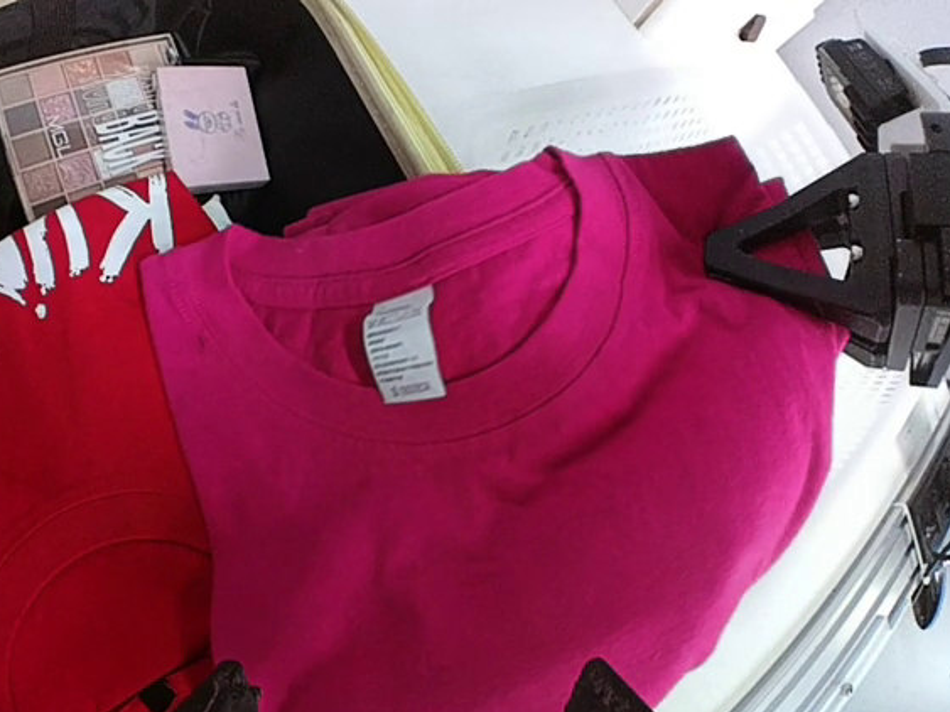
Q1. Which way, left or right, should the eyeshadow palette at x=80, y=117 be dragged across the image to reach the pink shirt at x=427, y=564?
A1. right

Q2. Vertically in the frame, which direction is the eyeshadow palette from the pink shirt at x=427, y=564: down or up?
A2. up

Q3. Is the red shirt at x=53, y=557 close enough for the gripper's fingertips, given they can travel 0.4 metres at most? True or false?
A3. true

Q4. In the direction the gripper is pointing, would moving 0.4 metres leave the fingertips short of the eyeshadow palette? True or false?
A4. false

